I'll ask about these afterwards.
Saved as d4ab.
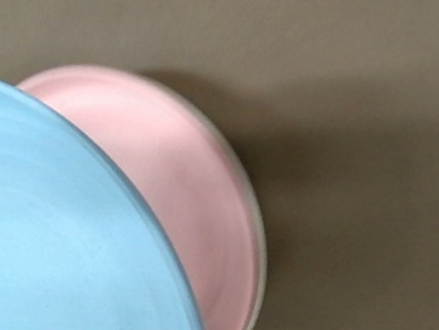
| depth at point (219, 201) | 27 cm |
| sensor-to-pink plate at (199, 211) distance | 27 cm |
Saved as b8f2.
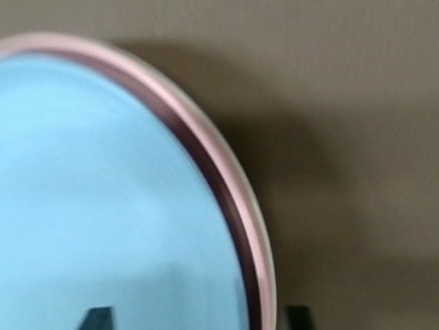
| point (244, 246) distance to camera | 18 cm |
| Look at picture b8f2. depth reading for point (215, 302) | 19 cm |
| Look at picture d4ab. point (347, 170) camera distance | 27 cm |
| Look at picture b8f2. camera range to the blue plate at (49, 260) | 23 cm |
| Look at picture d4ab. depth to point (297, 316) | 29 cm |
